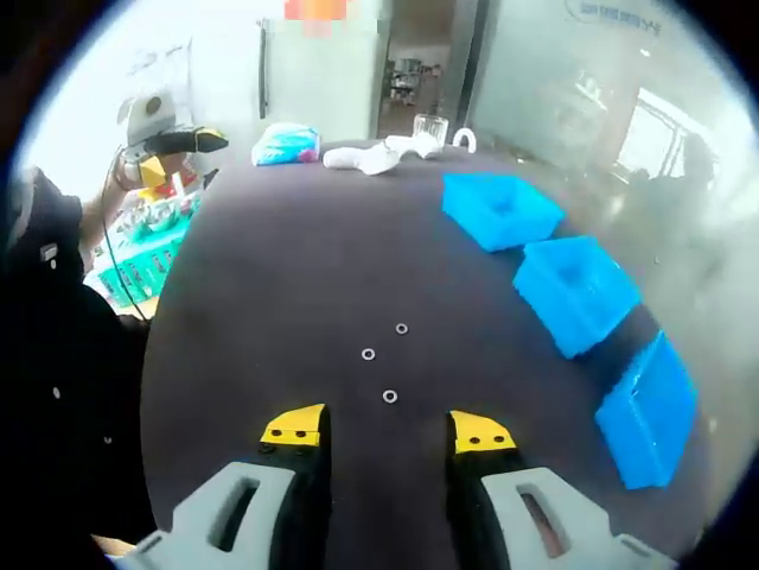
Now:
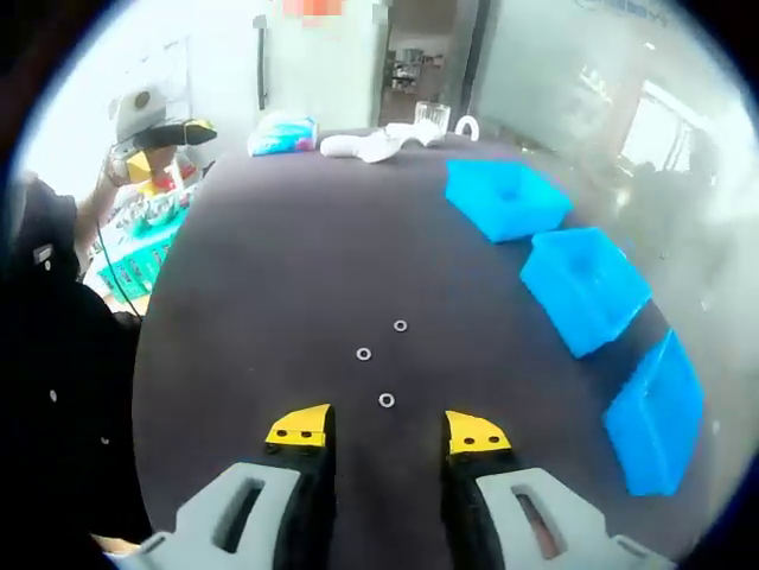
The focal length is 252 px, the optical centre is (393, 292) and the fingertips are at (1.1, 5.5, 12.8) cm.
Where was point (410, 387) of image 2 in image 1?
[413, 386]
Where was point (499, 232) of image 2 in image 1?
[493, 242]
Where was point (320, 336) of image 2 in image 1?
[326, 339]
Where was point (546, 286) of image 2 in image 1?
[538, 293]
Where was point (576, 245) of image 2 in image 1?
[567, 253]
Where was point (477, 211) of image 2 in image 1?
[472, 223]
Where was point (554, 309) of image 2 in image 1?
[546, 313]
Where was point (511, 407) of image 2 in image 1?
[507, 405]
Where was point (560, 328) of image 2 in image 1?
[552, 331]
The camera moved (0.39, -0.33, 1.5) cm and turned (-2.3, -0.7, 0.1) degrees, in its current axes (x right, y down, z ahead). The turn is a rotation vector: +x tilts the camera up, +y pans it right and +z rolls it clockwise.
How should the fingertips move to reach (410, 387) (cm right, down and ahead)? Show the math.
Match in image 1: (413, 386)
Lens distortion: small
With the camera's turn undone = (413, 386) rotated by (2.3, 0.7, -0.1) degrees = (416, 375)
Shift in y = 375 - 387 = -12 px
Pixels from centre = 375 - 292 = 83 px
Depth = (focal length * move down - pixels from centre * move ahead) / shift = (252 * (-0.33) - 83 * 1.5) / (-12) = (-83.16 - 124.5) / (-12) = -207.66 / (-12) = 17.3 cm
Right of the camera ~ 1.2 cm
Down from the camera ~ 6.8 cm
From the fingertips = (right, down, depth) - fingertips = (1.2, 6.8, 17.3) - (1.1, 5.5, 12.8) = (0.1, 1.3, 4.5) cm
Between the fingers? no
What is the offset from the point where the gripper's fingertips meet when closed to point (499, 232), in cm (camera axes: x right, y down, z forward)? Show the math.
Match in image 1: (493, 242)
Lens distortion: small
With the camera's turn undone = (493, 242) rotated by (2.3, 0.7, -0.1) degrees = (497, 231)
Shift in x = 497 - 499 = -2 px, too small to triangulate
Estimated depth ~ 26.3 cm
Right of the camera ~ 12.1 cm
Down from the camera ~ -6.9 cm
From the fingertips = (right, down, depth) - fingertips = (12.1, -6.9, 26.3) - (1.1, 5.5, 12.8) = (11.0, -12.4, 13.5) cm
Between the fingers? no
